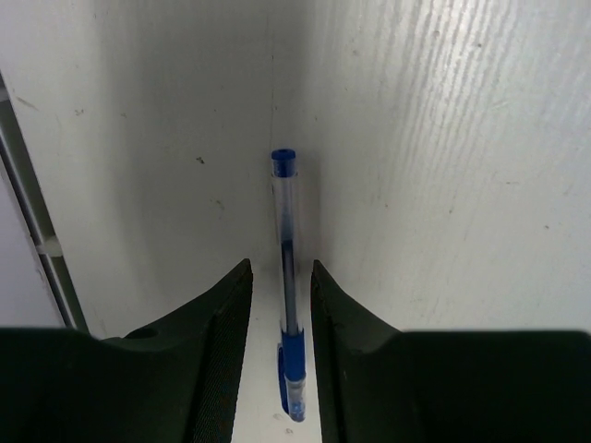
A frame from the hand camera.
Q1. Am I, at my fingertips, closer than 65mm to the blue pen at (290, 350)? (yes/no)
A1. yes

